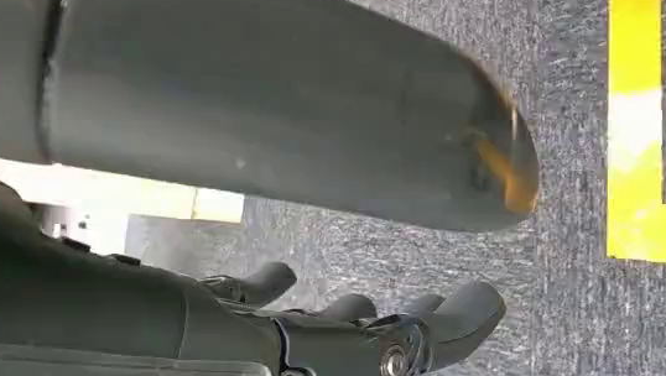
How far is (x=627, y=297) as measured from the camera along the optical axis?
58.6cm

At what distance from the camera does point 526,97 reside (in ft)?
2.40

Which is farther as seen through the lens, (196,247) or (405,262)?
(196,247)

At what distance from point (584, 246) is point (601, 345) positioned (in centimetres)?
11.3

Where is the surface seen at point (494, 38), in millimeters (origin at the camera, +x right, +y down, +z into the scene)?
(244, -225, 790)

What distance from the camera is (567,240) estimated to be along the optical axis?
0.66 metres

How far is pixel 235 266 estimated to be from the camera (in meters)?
1.48

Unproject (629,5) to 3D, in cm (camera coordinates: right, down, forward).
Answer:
(35.5, -21.9, 61.7)

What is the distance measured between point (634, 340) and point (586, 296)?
0.232ft

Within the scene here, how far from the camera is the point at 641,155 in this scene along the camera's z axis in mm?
587

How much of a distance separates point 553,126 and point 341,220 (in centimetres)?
50.5

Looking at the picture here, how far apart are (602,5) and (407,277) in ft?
1.64

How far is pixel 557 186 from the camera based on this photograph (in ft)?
2.22

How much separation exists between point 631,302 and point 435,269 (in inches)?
12.45

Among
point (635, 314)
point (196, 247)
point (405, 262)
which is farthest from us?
point (196, 247)

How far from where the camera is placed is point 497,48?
78.5 cm

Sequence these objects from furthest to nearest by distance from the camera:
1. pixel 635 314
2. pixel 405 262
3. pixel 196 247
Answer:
pixel 196 247, pixel 405 262, pixel 635 314

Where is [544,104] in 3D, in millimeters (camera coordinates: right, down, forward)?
(284, -113, 706)

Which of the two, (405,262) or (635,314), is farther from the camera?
(405,262)

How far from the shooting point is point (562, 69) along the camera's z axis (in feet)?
2.25

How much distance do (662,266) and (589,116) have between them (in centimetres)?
19.6

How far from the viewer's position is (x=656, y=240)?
0.56 meters
